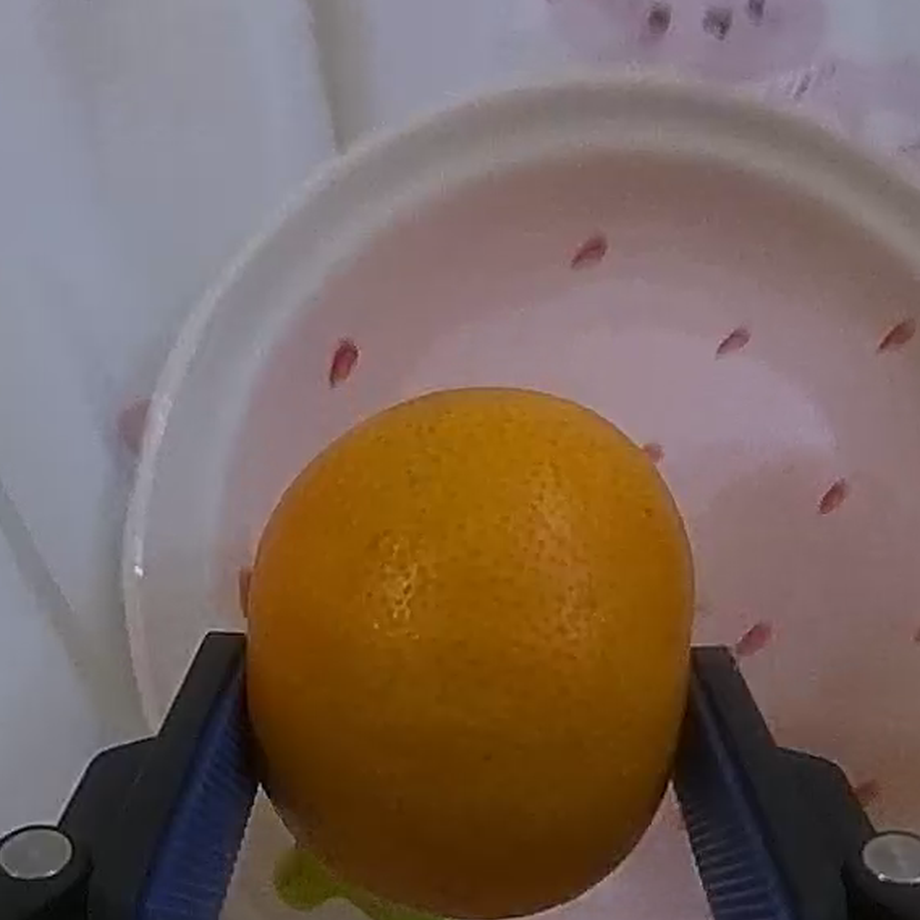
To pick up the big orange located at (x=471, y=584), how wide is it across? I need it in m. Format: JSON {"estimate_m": 0.046}
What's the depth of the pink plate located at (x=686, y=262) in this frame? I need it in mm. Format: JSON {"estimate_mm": 209}
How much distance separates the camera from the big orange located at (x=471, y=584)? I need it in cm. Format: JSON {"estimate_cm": 9.2}
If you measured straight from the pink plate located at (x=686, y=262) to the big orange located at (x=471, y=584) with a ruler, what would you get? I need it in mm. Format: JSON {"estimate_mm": 135}
